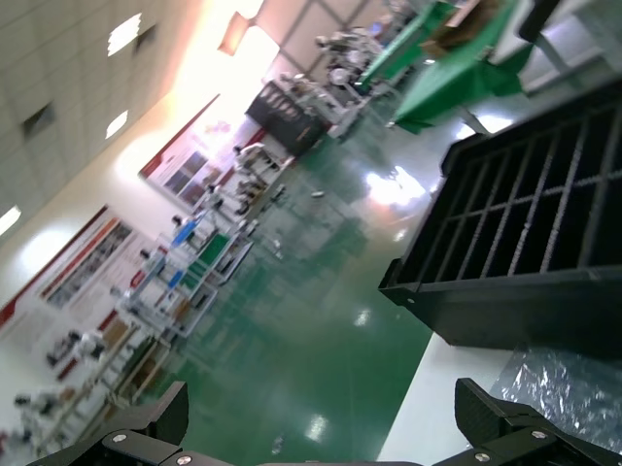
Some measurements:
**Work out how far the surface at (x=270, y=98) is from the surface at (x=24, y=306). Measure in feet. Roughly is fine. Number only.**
17

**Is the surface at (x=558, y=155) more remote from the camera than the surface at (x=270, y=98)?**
No

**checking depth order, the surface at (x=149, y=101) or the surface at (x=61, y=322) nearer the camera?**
surface at (x=61, y=322)

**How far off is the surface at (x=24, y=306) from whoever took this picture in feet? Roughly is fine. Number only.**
19

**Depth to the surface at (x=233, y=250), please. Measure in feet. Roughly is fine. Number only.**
21

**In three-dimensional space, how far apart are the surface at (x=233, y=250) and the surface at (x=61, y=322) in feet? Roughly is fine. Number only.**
9

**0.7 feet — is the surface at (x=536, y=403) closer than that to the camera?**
No

